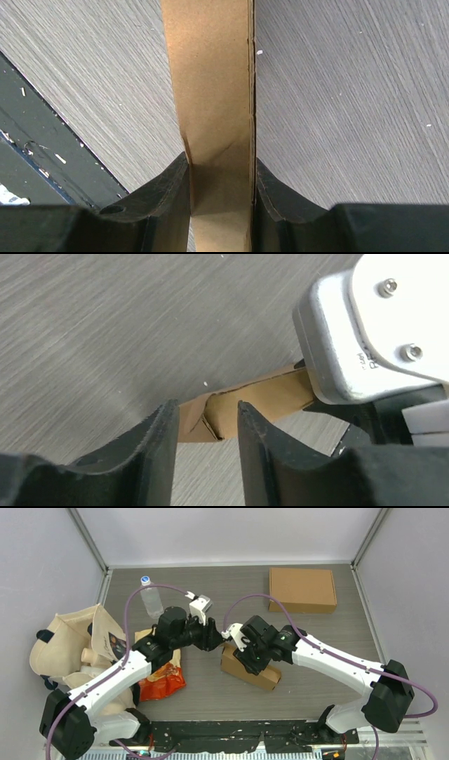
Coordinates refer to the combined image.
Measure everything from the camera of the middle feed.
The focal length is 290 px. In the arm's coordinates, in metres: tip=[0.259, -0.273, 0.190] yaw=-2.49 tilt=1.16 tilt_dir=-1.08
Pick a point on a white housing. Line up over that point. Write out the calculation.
White housing: at (375, 332)
Going straight down, the gripper lands at: (152, 426)
Error right in the image ≈ 0.019 m
Error up in the image ≈ 0.010 m
Image right, in the arm's axes = (cos(yaw), sin(yaw)) = (cos(-2.49), sin(-2.49)) = (-0.795, -0.606)
Image up, in the arm's axes = (-sin(yaw), cos(yaw)) = (0.606, -0.795)
Move = error right · image right + error up · image up = 0.019 · (-0.795, -0.606) + 0.010 · (0.606, -0.795) = (-0.009, -0.019) m
Goal = tip + move = (0.259, -0.273) + (-0.009, -0.019) = (0.250, -0.292) m
Length of the move = √((-0.009)² + (-0.019)²) = 0.021 m
Lined up before the move (within 0.02 m)? 0.021 ≥ 0.02, so no
